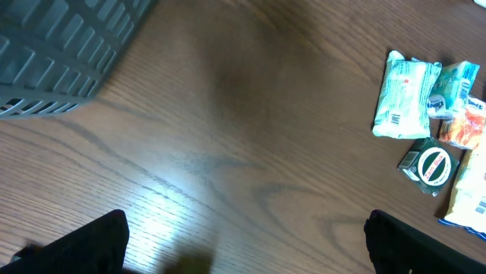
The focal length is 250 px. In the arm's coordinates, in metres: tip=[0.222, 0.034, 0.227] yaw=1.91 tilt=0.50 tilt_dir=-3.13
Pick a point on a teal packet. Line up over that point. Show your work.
Teal packet: at (448, 99)
Going straight down, the gripper lands at: (212, 164)
Offset right in the image ≈ 0.316 m
Offset up in the image ≈ 0.092 m
Image right, in the arm's axes = (cos(yaw), sin(yaw)) = (cos(1.91), sin(1.91)) = (-0.333, 0.943)
Image up, in the arm's axes = (-sin(yaw), cos(yaw)) = (-0.943, -0.333)
Move = offset right * image right + offset up * image up = 0.316 * (-0.333, 0.943) + 0.092 * (-0.943, -0.333) = (-0.192, 0.267) m
Target = tip + move = (0.222, 0.034) + (-0.192, 0.267) = (0.030, 0.301) m
Length of the move = sqrt((-0.192)^2 + 0.267^2) = 0.329 m
Lined up already (within 0.02 m)? 0.329 >= 0.02, so no
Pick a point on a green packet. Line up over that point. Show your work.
Green packet: at (427, 164)
Going straight down, the gripper lands at: (212, 164)
Offset right in the image ≈ 0.309 m
Offset up in the image ≈ 0.000 m
Image right, in the arm's axes = (cos(yaw), sin(yaw)) = (cos(1.91), sin(1.91)) = (-0.333, 0.943)
Image up, in the arm's axes = (-sin(yaw), cos(yaw)) = (-0.943, -0.333)
Move = offset right * image right + offset up * image up = 0.309 * (-0.333, 0.943) + 0.000 * (-0.943, -0.333) = (-0.103, 0.291) m
Target = tip + move = (0.222, 0.034) + (-0.103, 0.291) = (0.119, 0.325) m
Length of the move = sqrt((-0.103)^2 + 0.291^2) = 0.309 m
Lined up already (within 0.02 m)? 0.309 >= 0.02, so no
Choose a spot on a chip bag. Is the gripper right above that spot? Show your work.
Chip bag: at (402, 122)
Going straight down, the gripper lands at: (212, 164)
Offset right in the image ≈ 0.262 m
Offset up in the image ≈ 0.061 m
Image right, in the arm's axes = (cos(yaw), sin(yaw)) = (cos(1.91), sin(1.91)) = (-0.333, 0.943)
Image up, in the arm's axes = (-sin(yaw), cos(yaw)) = (-0.943, -0.333)
Move = offset right * image right + offset up * image up = 0.262 * (-0.333, 0.943) + 0.061 * (-0.943, -0.333) = (-0.145, 0.227) m
Target = tip + move = (0.222, 0.034) + (-0.145, 0.227) = (0.077, 0.261) m
Length of the move = sqrt((-0.145)^2 + 0.227^2) = 0.269 m
Lined up (within 0.02 m)? 0.269 >= 0.02, so no
